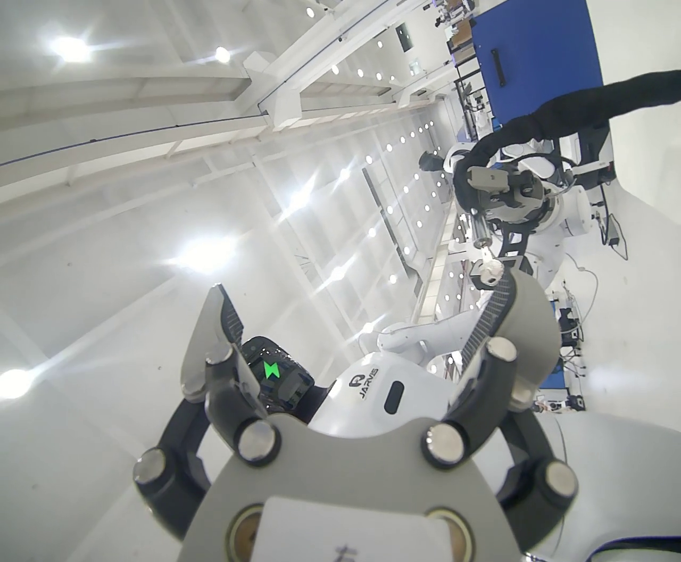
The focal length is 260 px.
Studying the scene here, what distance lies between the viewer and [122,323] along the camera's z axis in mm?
2590

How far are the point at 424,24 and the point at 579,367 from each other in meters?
7.360

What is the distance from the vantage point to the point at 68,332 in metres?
2.313

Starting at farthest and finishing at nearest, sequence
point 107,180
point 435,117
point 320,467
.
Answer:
point 435,117 → point 107,180 → point 320,467

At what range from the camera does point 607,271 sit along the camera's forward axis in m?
2.494

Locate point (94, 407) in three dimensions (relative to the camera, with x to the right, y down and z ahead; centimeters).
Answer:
(-245.3, 137.0, 231.5)

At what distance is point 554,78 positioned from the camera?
928 mm

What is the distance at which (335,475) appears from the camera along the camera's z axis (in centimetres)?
5.3

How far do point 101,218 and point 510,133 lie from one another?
3718 millimetres

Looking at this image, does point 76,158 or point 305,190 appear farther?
point 305,190

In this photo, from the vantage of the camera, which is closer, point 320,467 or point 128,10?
point 320,467

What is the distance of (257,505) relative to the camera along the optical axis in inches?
1.94

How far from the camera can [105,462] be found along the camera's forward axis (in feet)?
7.454

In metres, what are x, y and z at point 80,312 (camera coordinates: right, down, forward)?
(-2.652, 0.438, 2.403)

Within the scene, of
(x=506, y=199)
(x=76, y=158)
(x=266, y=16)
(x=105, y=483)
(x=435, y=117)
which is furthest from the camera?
(x=435, y=117)

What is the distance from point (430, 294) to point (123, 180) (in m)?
5.793

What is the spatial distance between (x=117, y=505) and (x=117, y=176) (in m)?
3.523

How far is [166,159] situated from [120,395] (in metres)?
2.826

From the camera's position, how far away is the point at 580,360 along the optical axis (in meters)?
3.396

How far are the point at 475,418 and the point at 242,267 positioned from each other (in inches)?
146.80

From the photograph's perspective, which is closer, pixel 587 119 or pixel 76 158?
pixel 587 119

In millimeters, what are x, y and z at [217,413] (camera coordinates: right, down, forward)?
(-35, 40, 69)

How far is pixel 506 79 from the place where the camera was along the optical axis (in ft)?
3.259
